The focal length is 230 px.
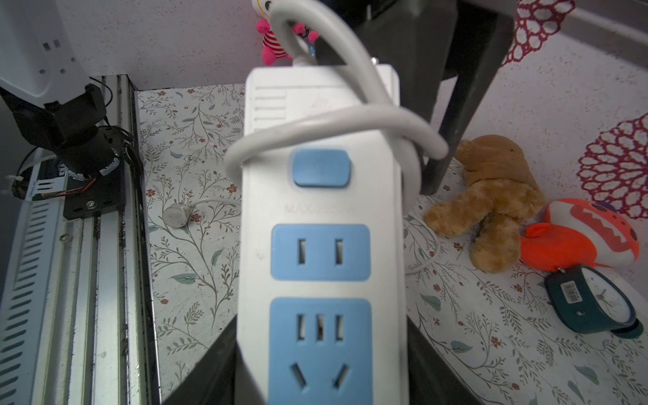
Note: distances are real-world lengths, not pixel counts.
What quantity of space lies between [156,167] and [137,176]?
0.031 meters

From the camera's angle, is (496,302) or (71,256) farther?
(496,302)

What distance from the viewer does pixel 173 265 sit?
0.322 m

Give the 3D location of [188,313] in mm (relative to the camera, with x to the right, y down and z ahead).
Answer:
(-171, 138, 291)

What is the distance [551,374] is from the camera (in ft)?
1.039

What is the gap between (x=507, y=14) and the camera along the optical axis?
0.327 ft

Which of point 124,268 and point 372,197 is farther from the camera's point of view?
point 124,268

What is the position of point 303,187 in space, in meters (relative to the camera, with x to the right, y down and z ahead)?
(-0.006, -0.003, 0.075)

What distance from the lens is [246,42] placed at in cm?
63.8

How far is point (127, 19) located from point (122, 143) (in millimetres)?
316

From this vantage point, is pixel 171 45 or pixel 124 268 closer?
pixel 124 268

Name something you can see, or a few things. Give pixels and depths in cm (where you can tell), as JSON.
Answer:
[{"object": "blue button", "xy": [320, 168], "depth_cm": 7.4}, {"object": "power strip", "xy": [319, 210], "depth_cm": 7.4}, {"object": "blue alarm clock", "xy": [593, 301]}, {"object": "white cord", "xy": [335, 118]}]

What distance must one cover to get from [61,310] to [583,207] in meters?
0.809

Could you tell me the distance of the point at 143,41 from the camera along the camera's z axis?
55.0cm

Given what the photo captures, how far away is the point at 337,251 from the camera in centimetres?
7.3

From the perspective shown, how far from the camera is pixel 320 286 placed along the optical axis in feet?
0.233

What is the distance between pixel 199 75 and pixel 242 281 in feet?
2.465

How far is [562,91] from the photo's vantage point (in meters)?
0.449
